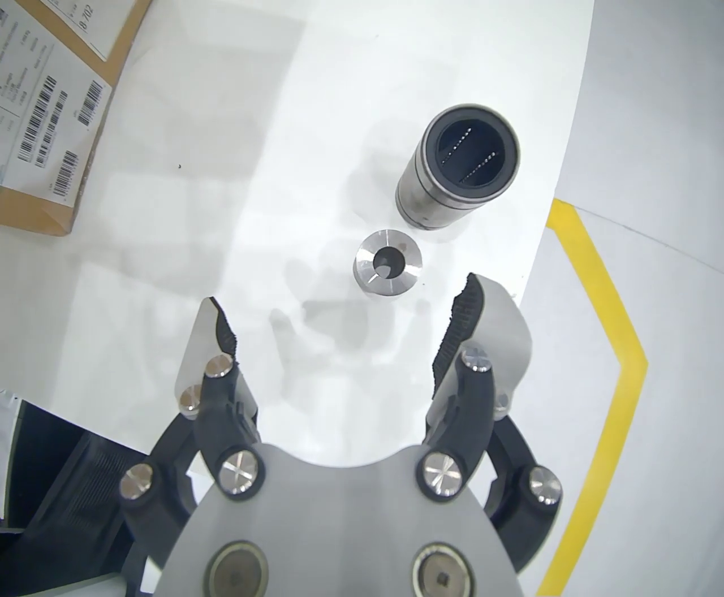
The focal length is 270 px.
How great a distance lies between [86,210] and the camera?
0.202m

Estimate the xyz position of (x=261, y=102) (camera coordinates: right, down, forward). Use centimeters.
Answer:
(-6.8, -14.2, 20.1)

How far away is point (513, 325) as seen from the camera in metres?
0.088

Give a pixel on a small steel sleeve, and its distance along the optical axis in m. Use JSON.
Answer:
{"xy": [387, 268], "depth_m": 0.156}

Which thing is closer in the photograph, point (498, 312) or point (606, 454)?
point (498, 312)

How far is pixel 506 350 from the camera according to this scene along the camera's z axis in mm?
85

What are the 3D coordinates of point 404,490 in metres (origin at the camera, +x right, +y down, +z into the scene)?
(0.011, 0.042, 0.054)

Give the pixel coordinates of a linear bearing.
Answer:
(452, 169)

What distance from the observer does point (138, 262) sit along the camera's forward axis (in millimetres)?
202

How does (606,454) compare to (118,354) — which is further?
(606,454)

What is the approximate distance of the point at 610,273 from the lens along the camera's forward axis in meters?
0.792

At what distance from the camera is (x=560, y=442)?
2.574 feet

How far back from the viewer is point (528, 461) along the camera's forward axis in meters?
0.069

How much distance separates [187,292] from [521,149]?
278 mm

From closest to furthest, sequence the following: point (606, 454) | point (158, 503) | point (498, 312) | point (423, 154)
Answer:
point (158, 503)
point (498, 312)
point (423, 154)
point (606, 454)

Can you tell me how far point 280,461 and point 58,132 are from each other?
10.31 inches

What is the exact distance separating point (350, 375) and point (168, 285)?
15.3cm

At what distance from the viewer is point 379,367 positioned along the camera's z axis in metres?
0.202

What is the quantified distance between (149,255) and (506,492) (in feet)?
0.817
